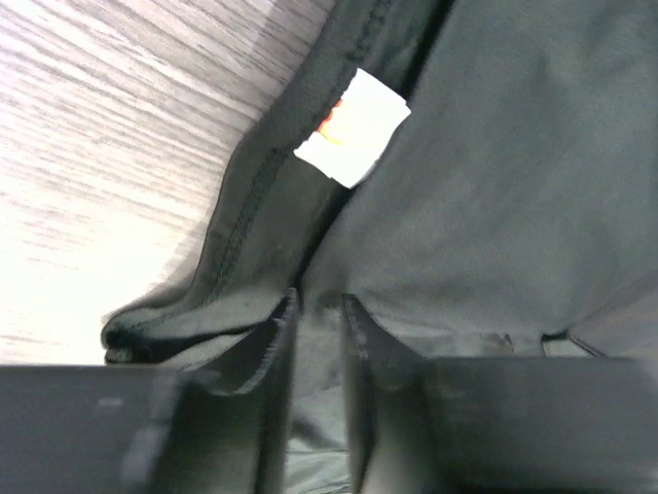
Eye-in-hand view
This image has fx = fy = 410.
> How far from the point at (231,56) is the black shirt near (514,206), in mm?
About 110 millimetres
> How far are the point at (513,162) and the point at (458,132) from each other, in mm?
About 29 millimetres
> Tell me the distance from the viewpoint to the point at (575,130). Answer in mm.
About 132 millimetres
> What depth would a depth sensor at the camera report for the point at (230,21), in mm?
About 87 millimetres
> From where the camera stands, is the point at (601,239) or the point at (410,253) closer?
The point at (410,253)
